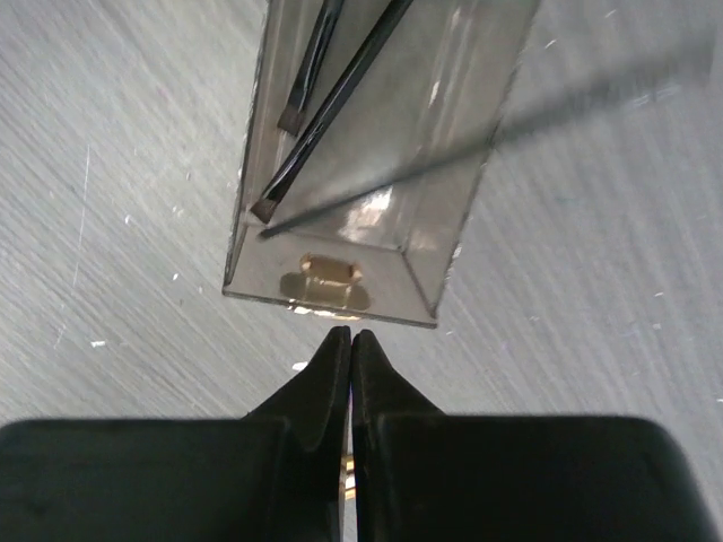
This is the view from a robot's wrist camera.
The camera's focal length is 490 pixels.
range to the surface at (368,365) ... 11 cm
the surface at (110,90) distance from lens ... 20 cm
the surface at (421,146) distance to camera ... 22 cm
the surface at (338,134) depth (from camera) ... 22 cm
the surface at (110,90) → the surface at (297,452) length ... 21 cm
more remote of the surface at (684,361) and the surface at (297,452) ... The surface at (684,361)
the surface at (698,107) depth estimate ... 23 cm
